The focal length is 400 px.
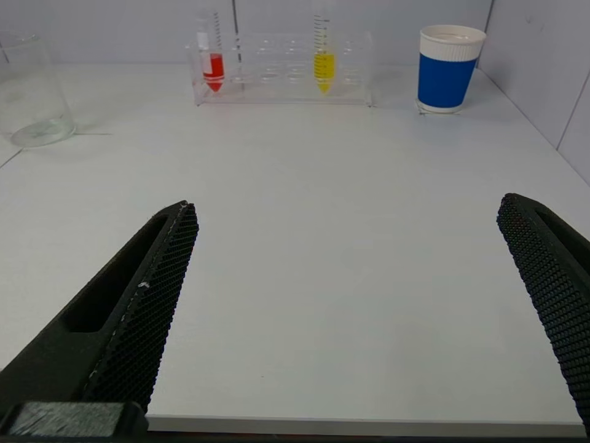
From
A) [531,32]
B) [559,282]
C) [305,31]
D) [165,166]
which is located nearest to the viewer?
[559,282]

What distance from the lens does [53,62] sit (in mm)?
713

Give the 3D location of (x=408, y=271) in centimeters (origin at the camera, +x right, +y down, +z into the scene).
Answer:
(8.4, 3.7, 29.2)

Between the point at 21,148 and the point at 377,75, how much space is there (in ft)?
1.60

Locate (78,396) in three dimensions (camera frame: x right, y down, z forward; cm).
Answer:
(-3.5, 2.8, 6.6)

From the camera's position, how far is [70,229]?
34.6cm

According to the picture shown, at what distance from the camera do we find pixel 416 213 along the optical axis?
0.35m

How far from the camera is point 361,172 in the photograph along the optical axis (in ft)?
1.32

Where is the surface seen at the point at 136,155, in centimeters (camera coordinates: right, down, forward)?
(-17.0, -7.0, 44.2)

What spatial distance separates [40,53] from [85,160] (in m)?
0.12

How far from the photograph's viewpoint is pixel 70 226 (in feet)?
1.15

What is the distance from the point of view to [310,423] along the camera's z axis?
210mm

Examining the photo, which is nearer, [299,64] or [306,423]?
[306,423]

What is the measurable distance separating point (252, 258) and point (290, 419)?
0.423 feet

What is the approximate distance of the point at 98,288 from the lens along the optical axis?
8.8cm

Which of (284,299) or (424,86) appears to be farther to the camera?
(424,86)

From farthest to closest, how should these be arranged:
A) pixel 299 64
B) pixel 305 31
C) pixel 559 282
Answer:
pixel 305 31 > pixel 299 64 > pixel 559 282

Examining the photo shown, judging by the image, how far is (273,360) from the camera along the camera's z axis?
0.782ft

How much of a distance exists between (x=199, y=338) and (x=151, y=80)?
19.65 inches

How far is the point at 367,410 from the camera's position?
0.21 metres

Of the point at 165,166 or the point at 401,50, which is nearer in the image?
the point at 165,166

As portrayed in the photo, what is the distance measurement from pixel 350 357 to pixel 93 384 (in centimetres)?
19.0

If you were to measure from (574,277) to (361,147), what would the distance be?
37.3 centimetres
